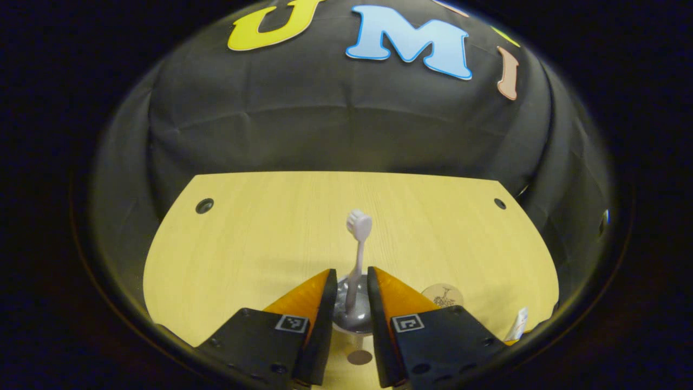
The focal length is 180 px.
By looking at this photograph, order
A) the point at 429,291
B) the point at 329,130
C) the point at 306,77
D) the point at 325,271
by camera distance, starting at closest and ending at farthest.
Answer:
the point at 325,271
the point at 429,291
the point at 306,77
the point at 329,130

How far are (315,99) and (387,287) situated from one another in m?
0.479

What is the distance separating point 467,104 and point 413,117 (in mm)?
218

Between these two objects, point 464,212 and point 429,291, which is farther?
point 464,212

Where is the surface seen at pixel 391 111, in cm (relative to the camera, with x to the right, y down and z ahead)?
(12.4, -26.6, 41.0)

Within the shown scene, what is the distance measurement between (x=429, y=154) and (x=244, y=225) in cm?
57.3

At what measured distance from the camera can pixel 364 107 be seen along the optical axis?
1.333ft

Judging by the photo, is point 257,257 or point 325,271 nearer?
point 325,271

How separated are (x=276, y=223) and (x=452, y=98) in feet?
2.012

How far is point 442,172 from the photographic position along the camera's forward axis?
0.570 m

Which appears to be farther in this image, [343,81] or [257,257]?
[343,81]

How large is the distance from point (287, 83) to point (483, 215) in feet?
2.197

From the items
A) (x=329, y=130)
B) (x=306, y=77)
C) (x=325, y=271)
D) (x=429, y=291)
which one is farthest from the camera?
(x=329, y=130)

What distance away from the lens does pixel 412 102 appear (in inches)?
15.21

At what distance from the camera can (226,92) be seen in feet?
1.034

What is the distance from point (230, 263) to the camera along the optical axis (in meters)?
0.232

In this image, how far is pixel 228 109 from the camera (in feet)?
1.171

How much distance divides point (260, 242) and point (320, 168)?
340 mm

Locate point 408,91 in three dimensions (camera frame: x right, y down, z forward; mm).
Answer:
(168, -325, 361)

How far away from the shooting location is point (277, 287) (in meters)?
0.216

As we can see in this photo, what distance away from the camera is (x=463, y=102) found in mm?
370

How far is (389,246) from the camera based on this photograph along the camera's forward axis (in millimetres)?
293

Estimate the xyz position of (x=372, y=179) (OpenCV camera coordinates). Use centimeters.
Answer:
(6.7, -5.1, 44.6)
